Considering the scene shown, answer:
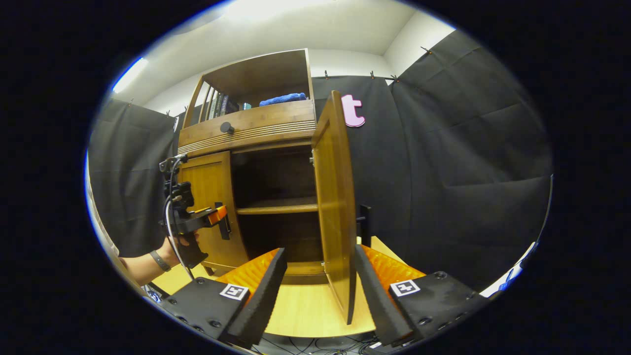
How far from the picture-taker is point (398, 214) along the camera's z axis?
0.952 m

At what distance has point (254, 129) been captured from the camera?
45.6 centimetres

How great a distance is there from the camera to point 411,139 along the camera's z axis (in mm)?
905

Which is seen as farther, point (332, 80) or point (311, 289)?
point (332, 80)

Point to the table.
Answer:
(305, 310)

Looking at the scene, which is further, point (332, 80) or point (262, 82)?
point (332, 80)

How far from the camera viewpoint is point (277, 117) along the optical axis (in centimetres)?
45.6

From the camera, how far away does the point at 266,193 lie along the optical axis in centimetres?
81.7

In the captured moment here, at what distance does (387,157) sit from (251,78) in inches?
39.12

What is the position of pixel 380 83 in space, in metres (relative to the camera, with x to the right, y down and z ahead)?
(0.523, -0.904, 0.962)

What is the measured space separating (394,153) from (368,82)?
0.692m

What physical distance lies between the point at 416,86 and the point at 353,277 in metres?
1.267

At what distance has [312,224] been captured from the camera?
822 millimetres

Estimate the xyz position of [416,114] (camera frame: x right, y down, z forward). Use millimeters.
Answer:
(688, -522, 825)

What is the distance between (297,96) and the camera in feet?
1.558

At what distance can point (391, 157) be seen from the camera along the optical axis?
95.8cm

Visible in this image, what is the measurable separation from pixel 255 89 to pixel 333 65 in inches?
30.65

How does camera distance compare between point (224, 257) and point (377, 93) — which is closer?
point (224, 257)
